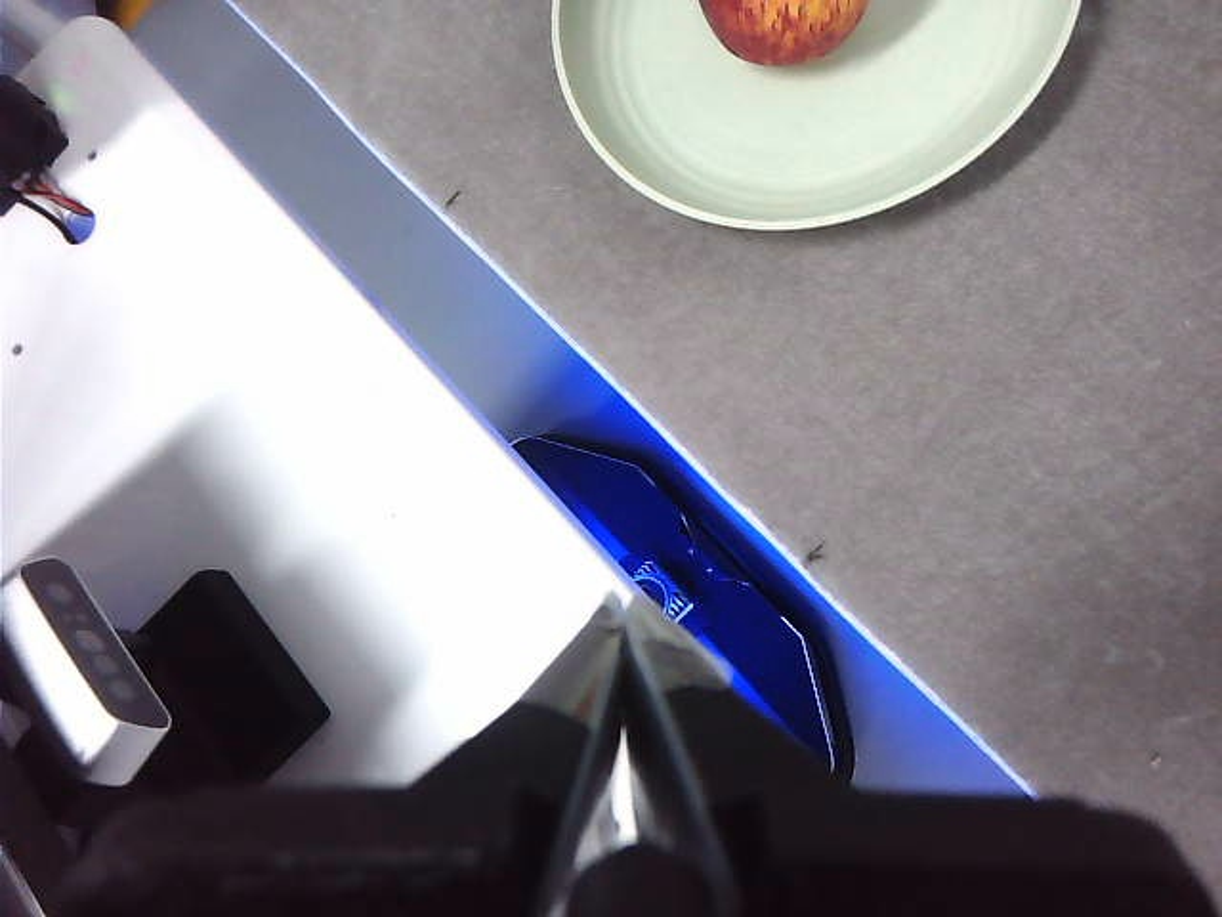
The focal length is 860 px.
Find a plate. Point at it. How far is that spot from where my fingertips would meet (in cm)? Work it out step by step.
Where the fingertips would meet: at (625, 621), depth ≈ 13.4 cm
Plate: at (841, 134), depth ≈ 33.7 cm
Ahead = object depth − fingertip depth = 33.7 − 13.4 = 20.3 cm
Right of the fingertips ≈ 8.4 cm
Down from the fingertips ≈ -15.1 cm
Total distance = √(ahead² + right² + down²) = √(20.3² + 8.4² + (-15.1)²) = 26.7 cm
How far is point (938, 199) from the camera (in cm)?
32.9
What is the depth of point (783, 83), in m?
0.35
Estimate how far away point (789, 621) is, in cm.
100.1
